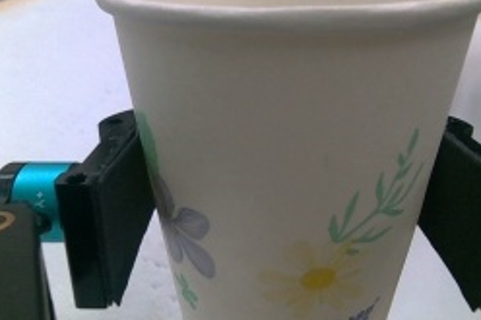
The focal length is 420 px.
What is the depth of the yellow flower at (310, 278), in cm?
7.8
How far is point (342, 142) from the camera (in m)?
0.06
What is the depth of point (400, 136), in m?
0.07
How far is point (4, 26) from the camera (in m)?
0.41
